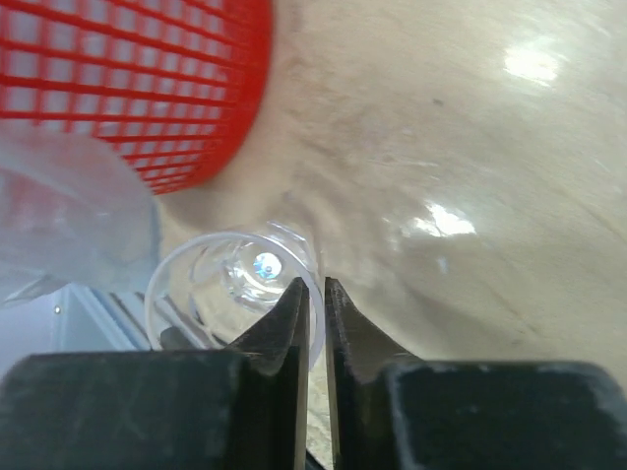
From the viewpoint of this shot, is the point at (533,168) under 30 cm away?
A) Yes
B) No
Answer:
A) Yes
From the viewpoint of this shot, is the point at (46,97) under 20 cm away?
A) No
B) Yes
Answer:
B) Yes
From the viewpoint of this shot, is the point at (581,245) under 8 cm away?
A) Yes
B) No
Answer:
B) No
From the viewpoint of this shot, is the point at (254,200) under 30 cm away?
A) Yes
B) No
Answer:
A) Yes
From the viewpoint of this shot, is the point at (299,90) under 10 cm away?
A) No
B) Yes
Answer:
A) No
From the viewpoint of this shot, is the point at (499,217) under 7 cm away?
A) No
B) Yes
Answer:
A) No
